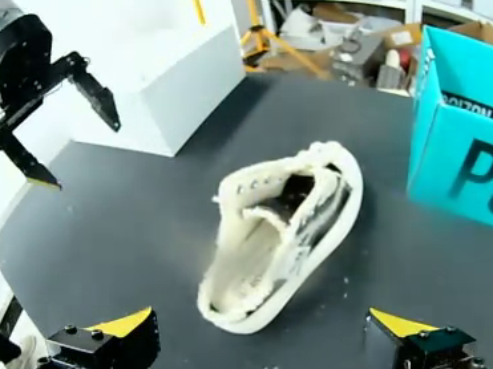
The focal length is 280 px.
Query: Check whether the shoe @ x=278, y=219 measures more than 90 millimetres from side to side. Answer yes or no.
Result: Yes.
